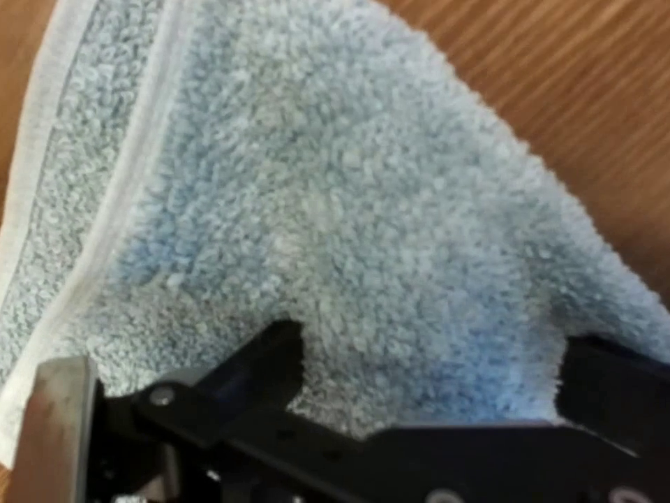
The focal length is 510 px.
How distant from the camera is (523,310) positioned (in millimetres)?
128

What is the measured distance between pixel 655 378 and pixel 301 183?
3.44 inches

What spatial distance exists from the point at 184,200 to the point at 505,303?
0.276ft

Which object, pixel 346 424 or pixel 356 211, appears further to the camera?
pixel 346 424

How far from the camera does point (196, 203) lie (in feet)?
0.421

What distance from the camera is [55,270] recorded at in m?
0.141

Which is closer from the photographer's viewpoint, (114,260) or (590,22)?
(590,22)

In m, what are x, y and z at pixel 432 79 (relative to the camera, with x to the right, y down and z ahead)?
(0.022, -0.038, 0.114)

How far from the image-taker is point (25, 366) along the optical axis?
15.0 centimetres

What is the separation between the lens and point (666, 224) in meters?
0.123

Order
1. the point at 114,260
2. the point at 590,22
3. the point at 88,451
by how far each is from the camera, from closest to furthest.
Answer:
the point at 88,451 → the point at 590,22 → the point at 114,260

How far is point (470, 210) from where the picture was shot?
12.0 cm

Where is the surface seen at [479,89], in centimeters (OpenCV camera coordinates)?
(3.3, -3.7, 11.8)

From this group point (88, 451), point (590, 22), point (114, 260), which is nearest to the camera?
point (88, 451)

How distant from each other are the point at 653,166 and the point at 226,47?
0.334 feet

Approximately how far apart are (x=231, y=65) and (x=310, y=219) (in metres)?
0.040

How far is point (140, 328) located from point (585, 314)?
116 millimetres

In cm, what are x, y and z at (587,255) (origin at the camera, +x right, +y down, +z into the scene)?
(5.8, 0.1, 11.9)

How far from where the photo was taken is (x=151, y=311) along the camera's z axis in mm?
140

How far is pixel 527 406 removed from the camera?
13.8cm

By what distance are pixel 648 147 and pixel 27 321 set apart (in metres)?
0.169

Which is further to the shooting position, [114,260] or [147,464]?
[114,260]

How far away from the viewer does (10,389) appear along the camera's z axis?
0.153 metres
